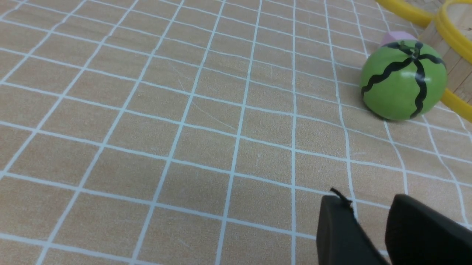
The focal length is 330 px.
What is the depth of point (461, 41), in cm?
36.2
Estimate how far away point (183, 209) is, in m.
0.219
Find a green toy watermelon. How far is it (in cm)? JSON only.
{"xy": [403, 79], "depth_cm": 29.1}
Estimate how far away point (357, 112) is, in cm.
33.5
